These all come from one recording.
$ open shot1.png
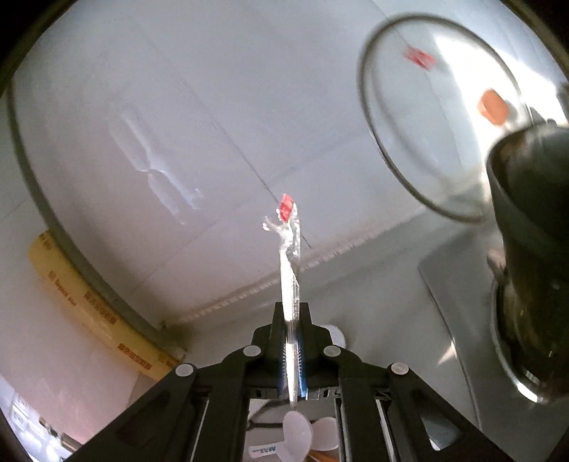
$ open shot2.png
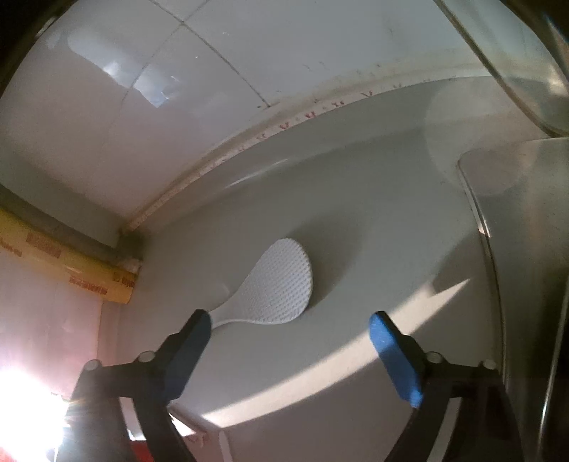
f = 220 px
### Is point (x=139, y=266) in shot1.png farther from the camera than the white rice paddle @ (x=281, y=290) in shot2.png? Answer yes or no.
Yes.

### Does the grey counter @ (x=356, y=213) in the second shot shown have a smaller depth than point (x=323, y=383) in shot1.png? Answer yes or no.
No.

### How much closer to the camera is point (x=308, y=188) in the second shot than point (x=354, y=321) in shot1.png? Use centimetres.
5.8 cm.

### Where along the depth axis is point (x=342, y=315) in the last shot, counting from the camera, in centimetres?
About 16.3 cm.

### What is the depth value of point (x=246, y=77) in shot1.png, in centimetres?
About 22.4 cm.

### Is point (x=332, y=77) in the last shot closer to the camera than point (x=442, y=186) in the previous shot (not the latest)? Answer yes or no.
Yes.

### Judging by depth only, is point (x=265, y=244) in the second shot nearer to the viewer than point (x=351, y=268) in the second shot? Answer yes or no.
No.

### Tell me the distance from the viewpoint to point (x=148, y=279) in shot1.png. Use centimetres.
About 44.3 cm.

